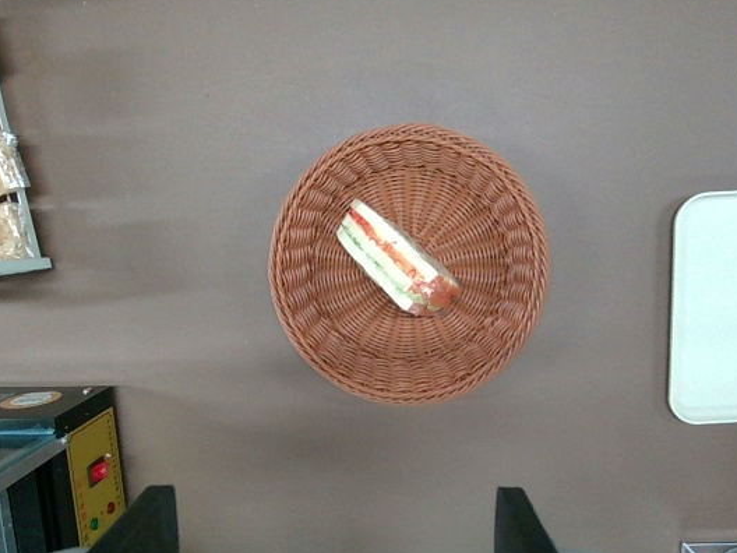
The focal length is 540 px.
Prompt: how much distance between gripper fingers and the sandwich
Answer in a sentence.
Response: Distance from the claw tips to the sandwich is estimated at 37.2 cm.

